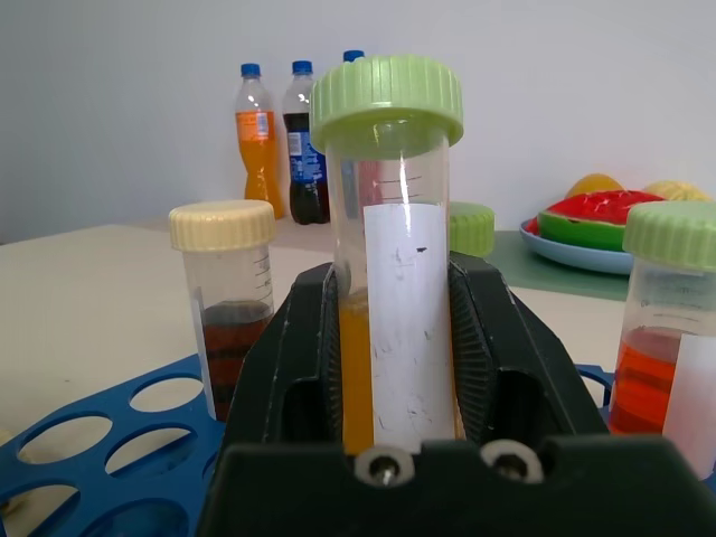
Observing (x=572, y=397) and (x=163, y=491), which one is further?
(x=163, y=491)

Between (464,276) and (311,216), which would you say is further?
(311,216)

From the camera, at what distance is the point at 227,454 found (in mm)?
59

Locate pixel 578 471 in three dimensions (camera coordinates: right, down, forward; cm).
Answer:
(2.8, 2.5, 5.4)

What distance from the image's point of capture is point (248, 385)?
0.216 feet

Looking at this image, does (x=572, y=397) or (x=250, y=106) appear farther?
(x=250, y=106)

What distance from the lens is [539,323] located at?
7.2 centimetres

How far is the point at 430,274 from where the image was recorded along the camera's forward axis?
0.282 feet

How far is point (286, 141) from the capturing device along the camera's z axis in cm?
75.9

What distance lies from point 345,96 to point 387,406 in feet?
0.196

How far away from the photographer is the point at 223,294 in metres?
0.144

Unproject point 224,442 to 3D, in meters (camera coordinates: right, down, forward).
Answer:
(-0.019, 0.026, 0.066)

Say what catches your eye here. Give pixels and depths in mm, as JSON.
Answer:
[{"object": "yellow test tube", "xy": [397, 214], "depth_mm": 85}]

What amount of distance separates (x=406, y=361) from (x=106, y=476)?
10.9cm

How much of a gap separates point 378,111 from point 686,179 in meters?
0.580

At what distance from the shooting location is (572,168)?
564mm

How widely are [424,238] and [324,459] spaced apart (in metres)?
0.045

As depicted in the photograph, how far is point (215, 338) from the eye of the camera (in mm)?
147
